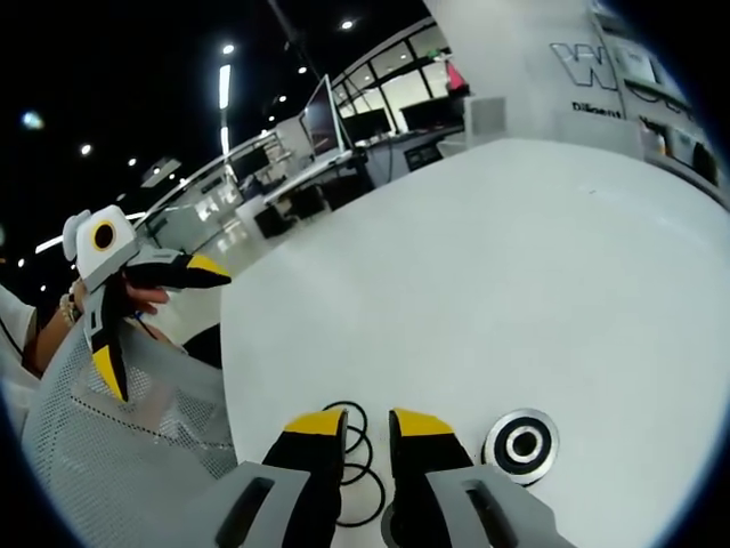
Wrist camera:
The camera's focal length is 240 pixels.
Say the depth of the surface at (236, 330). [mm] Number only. 296
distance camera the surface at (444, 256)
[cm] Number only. 25.8
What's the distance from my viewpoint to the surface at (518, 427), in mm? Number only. 89
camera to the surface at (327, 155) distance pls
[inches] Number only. 25.4
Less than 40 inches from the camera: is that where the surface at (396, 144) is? no
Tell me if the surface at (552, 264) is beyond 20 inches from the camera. no
